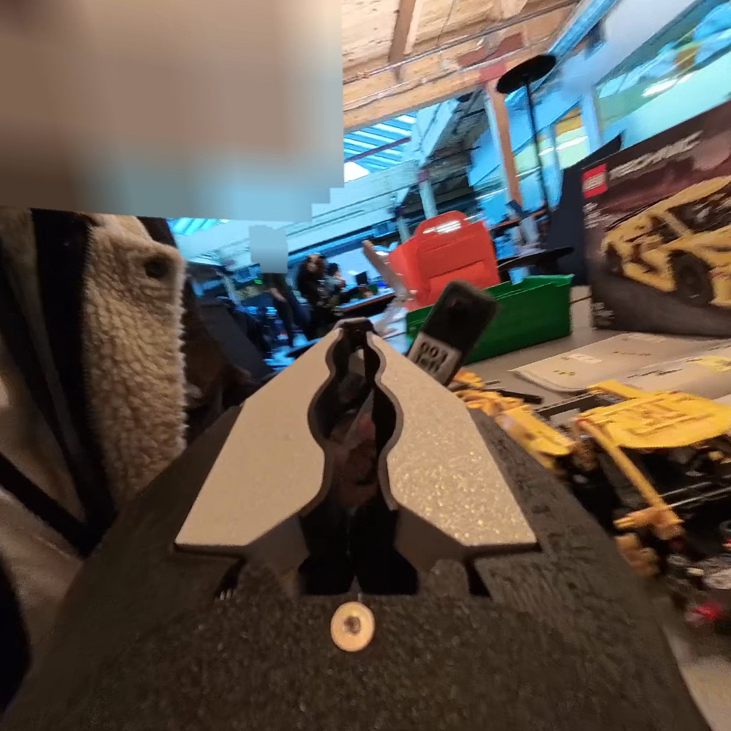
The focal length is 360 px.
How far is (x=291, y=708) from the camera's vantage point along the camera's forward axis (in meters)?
0.041

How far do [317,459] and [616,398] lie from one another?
0.321 m

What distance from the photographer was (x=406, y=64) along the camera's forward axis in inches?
190.69

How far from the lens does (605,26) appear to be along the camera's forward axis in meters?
4.522

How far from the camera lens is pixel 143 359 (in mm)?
237

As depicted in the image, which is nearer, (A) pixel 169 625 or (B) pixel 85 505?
(A) pixel 169 625

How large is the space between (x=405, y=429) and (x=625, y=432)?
196 mm

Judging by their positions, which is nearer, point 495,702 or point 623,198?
point 495,702

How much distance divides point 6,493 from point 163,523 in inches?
7.12

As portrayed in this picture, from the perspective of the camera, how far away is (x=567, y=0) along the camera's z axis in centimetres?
430.5

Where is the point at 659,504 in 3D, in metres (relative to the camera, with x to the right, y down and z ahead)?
(0.148, 0.071, 0.183)

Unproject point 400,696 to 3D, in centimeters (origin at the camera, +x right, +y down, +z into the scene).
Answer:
(0.4, 4.0, 4.2)

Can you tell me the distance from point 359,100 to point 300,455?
5988 millimetres

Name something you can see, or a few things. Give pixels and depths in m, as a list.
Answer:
- red container (446, 258): 1.182 m
- green bin (530, 319): 0.646 m

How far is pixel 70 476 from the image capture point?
21.2 cm

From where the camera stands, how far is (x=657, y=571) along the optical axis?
19.3 centimetres

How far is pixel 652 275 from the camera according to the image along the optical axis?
52.2 cm

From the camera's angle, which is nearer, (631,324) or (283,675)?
(283,675)
